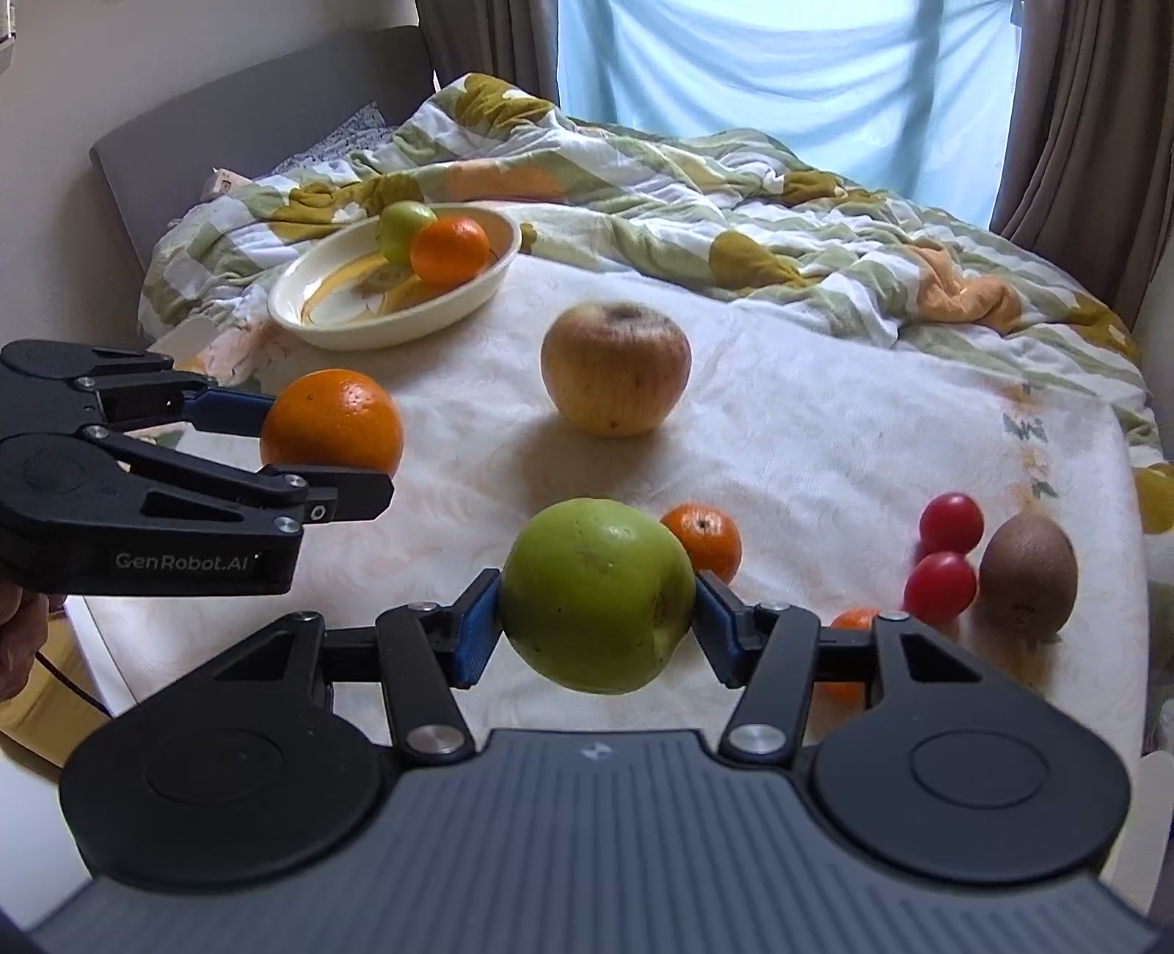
Input: Seen from the camera, does reaching the small orange fruit at pixel (332, 419) from its right put the hand between the green apple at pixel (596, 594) and the small orange fruit at pixel (332, 419)?
Output: yes
Input: If the small orange fruit at pixel (332, 419) slides left in the image, does the sideways gap between it and the kiwi get smaller?
Output: no
Input: If the camera's near clipping plane were pushed steadily outward, which of the green apple or the small orange fruit at pixel (332, 419) would get clipped first?
Output: the green apple
Input: If the frame stays fixed, which way must the picture move to put the small red tomato at pixel (952, 518) in the centre, left or right?
Output: left
Input: To carry the small red tomato at pixel (952, 518) over to the green apple, should the arm head toward the right side of the frame?
Output: no
Input: Suppose the image is rotated 180 degrees. Which of the green apple or the small orange fruit at pixel (332, 419) would end up nearer the bottom edge?
Output: the small orange fruit
